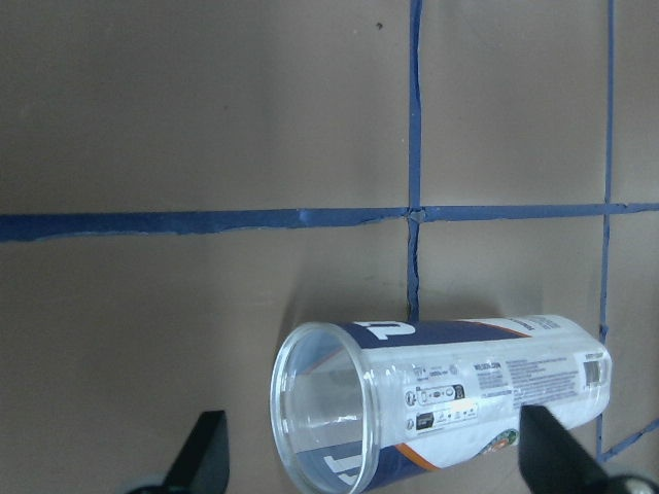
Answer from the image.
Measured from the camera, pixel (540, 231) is 37.0 centimeters away.
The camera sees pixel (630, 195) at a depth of 45.4 centimeters.
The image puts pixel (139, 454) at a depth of 20.5 centimeters.
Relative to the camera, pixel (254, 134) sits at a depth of 22.7 centimeters.
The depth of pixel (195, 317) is 21.5 centimeters.
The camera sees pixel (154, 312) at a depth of 20.5 centimeters.
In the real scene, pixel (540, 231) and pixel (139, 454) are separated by 31.2 centimeters, point to point.
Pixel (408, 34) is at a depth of 28.0 centimeters.
